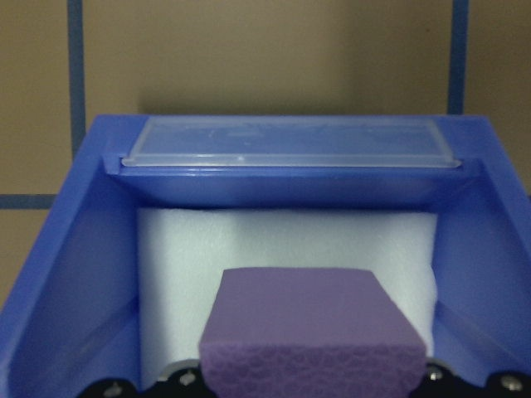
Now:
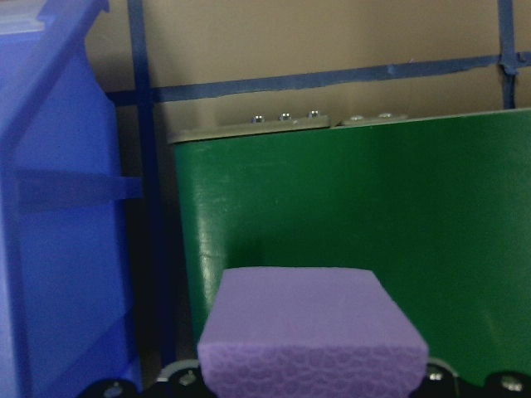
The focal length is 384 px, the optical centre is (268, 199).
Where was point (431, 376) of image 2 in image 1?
on the gripper
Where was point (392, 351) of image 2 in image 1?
moved
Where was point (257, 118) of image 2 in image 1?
out of view
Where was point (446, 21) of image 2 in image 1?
out of view
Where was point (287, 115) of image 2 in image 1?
out of view
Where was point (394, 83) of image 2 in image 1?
out of view
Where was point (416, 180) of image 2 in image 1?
out of view
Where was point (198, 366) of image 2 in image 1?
on the gripper
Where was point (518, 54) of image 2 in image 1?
out of view
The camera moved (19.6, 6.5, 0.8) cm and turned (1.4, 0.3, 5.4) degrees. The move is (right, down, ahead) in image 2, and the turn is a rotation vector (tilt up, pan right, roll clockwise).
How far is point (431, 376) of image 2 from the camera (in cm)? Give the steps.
Same point in image 1: it moves with the camera, so can't triangulate
Depth ≈ 11.6 cm
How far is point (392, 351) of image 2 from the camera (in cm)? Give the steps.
Same point in image 1: it moved, so can't triangulate
Depth ≈ 11.5 cm
